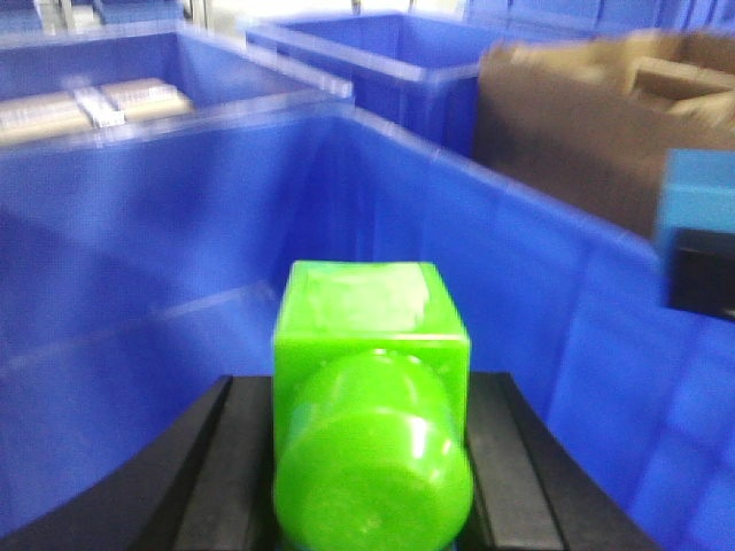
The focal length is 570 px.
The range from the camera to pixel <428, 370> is 8.8 centimeters.
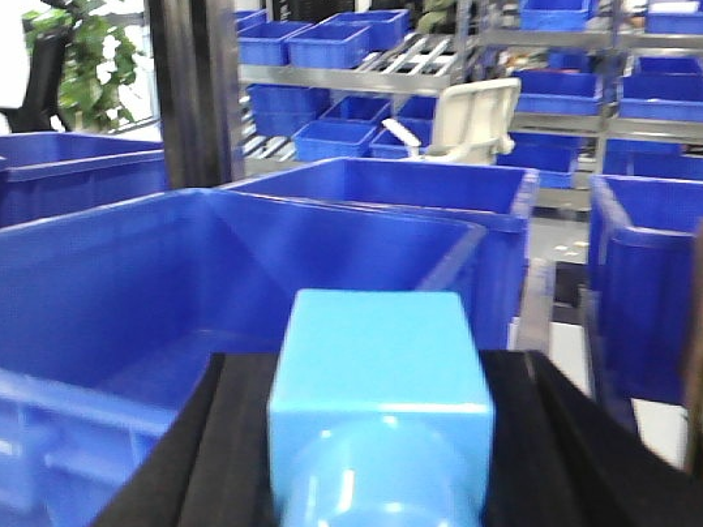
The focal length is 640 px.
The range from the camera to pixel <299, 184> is 93.0 centimeters.
